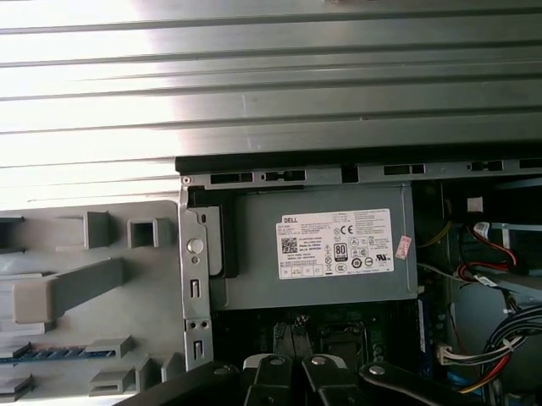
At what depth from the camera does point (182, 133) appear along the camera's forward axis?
382 millimetres

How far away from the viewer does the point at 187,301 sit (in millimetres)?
208

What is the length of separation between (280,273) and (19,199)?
33.5cm

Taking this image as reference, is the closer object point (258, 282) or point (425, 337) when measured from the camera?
point (258, 282)

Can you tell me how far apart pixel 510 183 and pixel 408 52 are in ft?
0.648

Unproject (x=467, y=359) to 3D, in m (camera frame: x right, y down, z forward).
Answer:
(0.195, 0.150, 0.327)

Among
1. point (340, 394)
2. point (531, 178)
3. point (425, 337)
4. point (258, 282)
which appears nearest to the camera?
point (340, 394)

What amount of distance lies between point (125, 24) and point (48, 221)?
0.241 meters

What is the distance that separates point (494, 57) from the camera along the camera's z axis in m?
0.390

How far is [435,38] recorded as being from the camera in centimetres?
39.0

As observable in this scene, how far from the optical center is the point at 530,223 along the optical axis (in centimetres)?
26.4

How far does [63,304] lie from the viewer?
0.812 ft

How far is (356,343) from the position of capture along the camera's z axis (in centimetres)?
35.9

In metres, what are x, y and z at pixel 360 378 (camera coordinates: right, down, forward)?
(0.027, 0.050, 0.098)

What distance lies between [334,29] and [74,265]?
39.9 centimetres

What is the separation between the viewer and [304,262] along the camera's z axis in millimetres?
224

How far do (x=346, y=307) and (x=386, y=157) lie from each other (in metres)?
0.205

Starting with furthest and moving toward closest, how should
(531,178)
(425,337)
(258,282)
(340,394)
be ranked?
(425,337)
(531,178)
(258,282)
(340,394)

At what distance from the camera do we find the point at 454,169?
21.8 centimetres

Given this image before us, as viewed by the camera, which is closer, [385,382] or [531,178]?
[385,382]

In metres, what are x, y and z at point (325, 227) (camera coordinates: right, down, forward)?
(0.037, 0.014, 0.225)

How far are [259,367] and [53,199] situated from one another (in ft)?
1.213

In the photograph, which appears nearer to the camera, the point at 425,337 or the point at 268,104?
the point at 425,337
